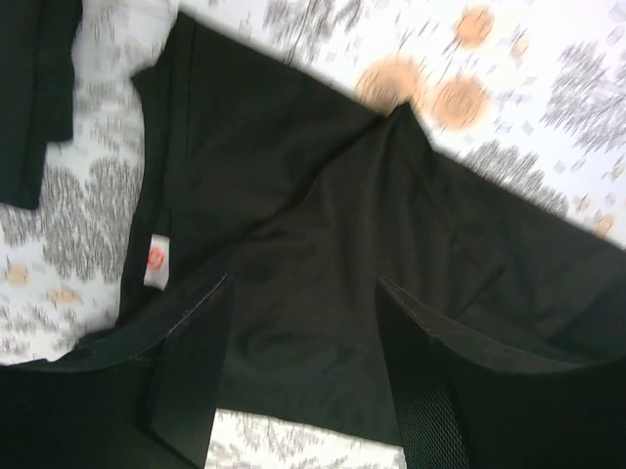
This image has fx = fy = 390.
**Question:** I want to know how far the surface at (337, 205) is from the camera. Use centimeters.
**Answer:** Depth: 22.4 cm.

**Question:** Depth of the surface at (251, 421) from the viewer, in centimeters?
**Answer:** About 29.7 cm from the camera.

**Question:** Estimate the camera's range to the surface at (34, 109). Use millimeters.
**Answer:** Looks like 179 mm.

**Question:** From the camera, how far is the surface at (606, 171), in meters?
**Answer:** 0.242 m.

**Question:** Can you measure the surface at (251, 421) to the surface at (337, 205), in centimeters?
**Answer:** 18.7 cm

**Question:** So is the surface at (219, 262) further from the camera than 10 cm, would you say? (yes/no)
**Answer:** yes

